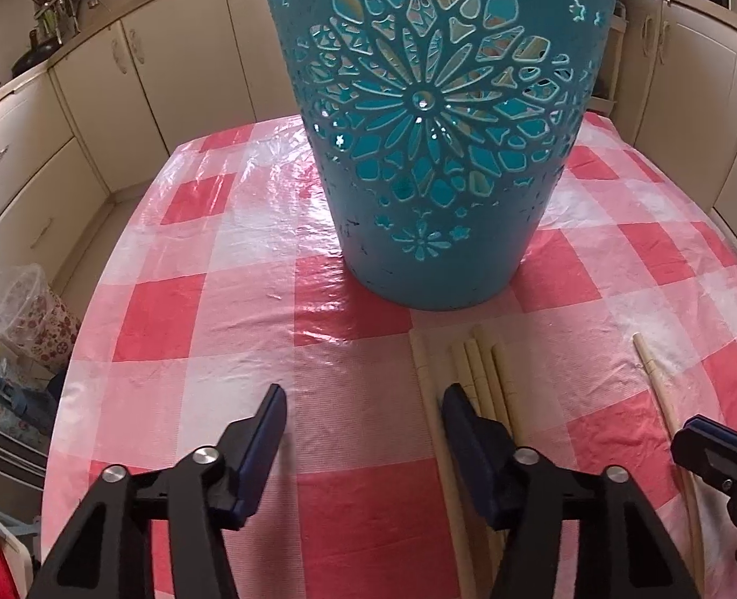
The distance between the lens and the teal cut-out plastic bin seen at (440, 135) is 8.1 cm.
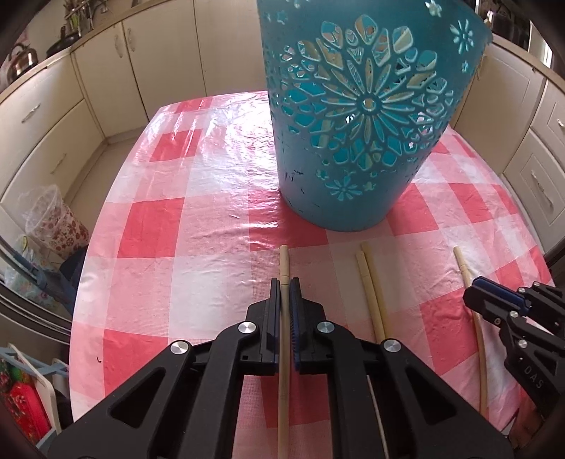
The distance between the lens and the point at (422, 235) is 15.6 cm.
